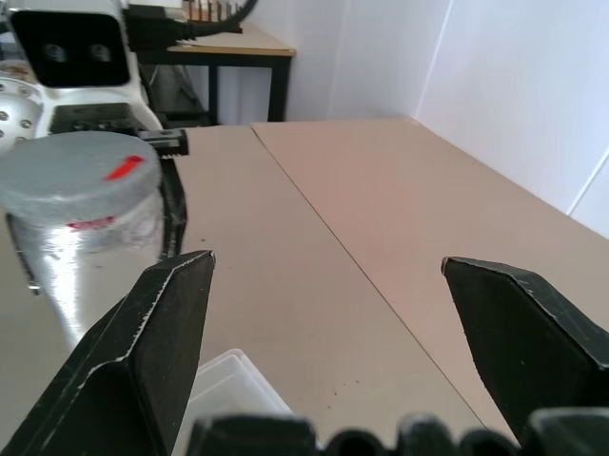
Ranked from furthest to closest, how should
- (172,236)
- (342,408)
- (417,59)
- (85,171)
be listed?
(417,59)
(342,408)
(172,236)
(85,171)

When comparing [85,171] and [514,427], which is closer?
[514,427]

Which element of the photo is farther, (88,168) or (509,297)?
(88,168)

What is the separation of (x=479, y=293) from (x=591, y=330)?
2.5 cm

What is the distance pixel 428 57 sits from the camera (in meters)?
0.764

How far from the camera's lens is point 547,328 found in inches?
2.59

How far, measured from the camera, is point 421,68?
783mm

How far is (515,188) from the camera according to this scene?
0.651m

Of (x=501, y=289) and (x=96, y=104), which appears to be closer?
(x=501, y=289)

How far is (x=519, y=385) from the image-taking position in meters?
0.072

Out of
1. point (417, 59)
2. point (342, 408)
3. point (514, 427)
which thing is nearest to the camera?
point (514, 427)

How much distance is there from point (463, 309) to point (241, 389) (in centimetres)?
21.7

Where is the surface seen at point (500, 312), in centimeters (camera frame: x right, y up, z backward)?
(4.2, -1.7, -7.8)

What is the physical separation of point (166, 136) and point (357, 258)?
0.296 metres

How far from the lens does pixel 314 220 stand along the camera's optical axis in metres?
0.492

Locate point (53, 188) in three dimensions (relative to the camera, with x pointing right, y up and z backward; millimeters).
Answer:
(-74, 12, -112)

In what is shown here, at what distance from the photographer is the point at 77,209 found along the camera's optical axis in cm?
11.2

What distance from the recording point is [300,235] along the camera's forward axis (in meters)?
0.463

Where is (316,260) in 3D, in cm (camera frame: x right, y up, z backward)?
(1.9, -3.6, -42.7)

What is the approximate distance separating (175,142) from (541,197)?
641mm

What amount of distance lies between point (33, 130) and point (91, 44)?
87mm

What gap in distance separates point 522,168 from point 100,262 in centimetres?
70.1

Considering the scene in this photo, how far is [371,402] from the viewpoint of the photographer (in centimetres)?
29.3
